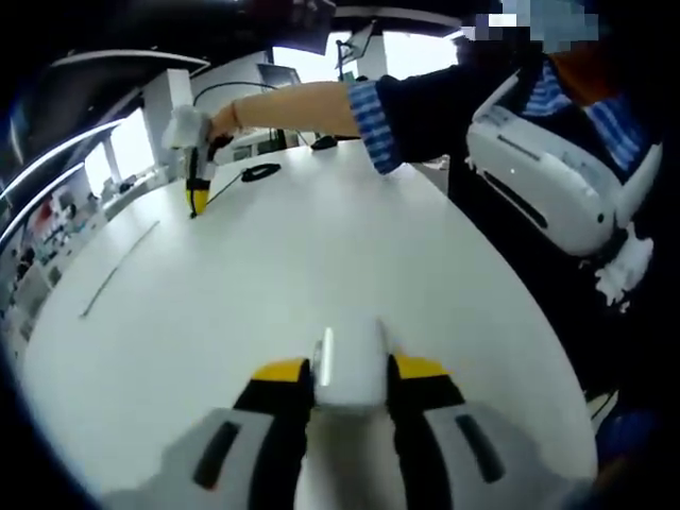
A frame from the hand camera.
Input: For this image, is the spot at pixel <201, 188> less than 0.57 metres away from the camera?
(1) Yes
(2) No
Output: 1
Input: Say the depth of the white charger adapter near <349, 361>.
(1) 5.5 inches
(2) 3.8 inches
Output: 2
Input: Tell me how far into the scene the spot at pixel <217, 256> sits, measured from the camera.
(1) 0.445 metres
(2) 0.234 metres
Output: 2
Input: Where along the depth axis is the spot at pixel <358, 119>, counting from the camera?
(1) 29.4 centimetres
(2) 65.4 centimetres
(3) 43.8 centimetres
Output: 1
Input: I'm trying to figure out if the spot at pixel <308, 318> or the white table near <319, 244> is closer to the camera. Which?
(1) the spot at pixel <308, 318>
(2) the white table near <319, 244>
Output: 1
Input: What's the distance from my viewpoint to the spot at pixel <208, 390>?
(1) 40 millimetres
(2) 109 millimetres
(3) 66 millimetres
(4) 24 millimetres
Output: 2
